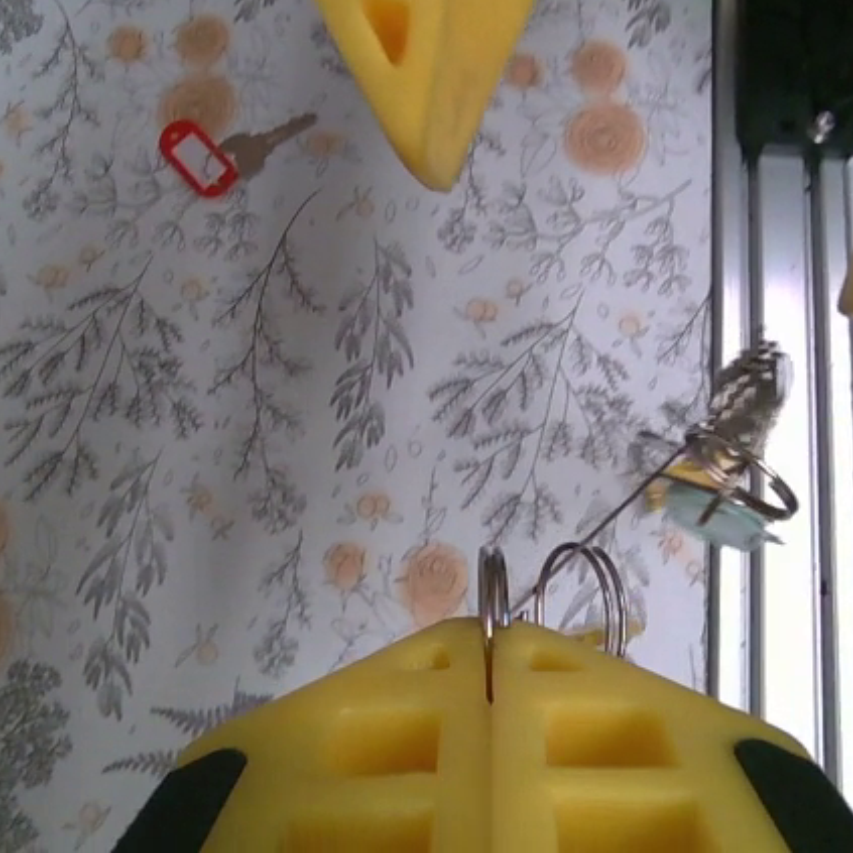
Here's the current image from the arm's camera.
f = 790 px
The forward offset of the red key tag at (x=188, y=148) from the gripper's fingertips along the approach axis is 321 millimeters.
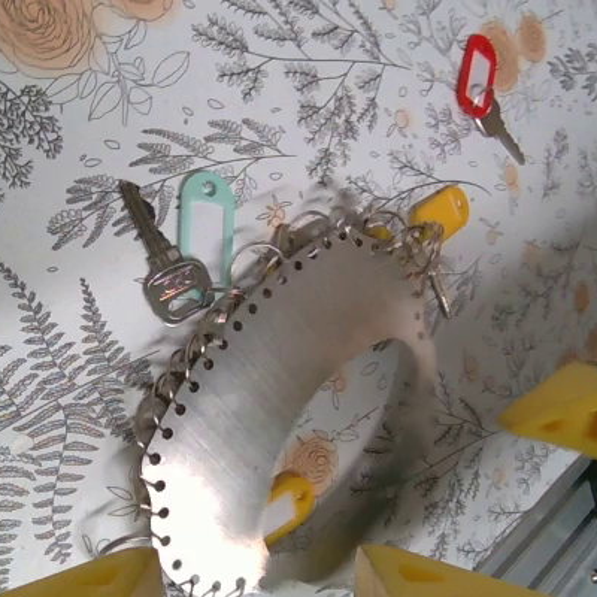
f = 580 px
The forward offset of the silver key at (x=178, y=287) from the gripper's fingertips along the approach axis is 135 millimeters.
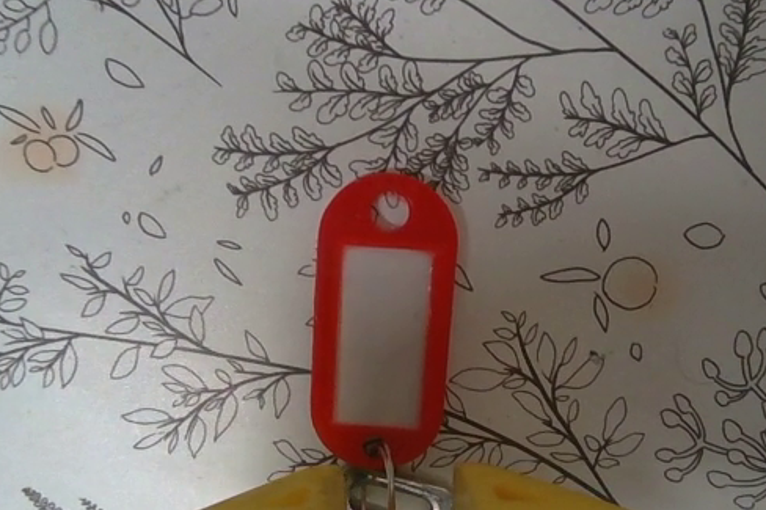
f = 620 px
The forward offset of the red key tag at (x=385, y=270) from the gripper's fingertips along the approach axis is 20 millimeters.
